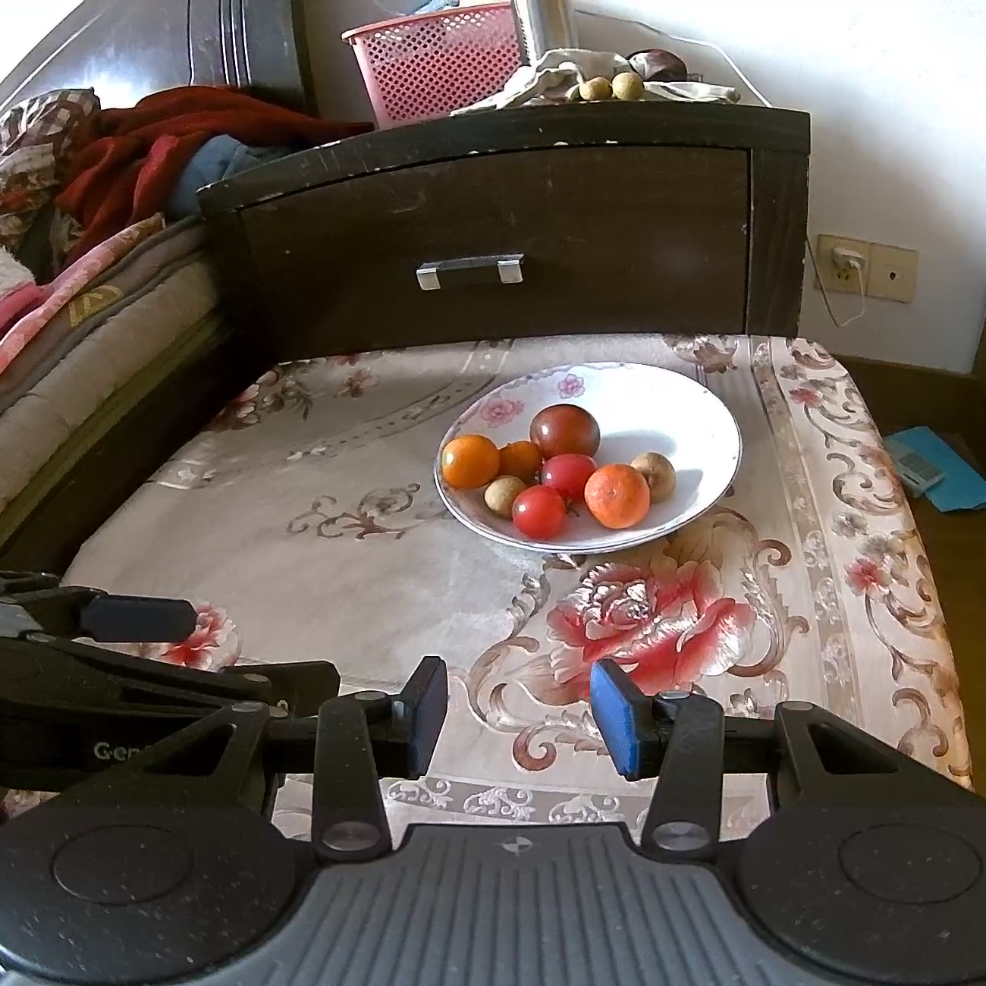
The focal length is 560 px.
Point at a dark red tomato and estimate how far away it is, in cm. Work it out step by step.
Position in the image: (564, 430)
Opposite edges: (529, 433), (599, 429)
Size in pixels = √((599 − 529)² + (433 − 429)²) = 70 px
Real size ≈ 4.2 cm
Distance = focal length × real size / size in pixels = 560 × 4.2 / 70 = 33.6 cm
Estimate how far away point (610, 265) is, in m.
0.416
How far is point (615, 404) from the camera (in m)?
0.383
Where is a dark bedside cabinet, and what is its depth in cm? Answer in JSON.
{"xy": [517, 251], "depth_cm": 42.3}
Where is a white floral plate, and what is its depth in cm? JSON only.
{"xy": [699, 424], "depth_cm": 34.1}
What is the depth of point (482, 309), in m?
0.465
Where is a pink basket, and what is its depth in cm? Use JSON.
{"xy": [434, 60], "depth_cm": 46.4}
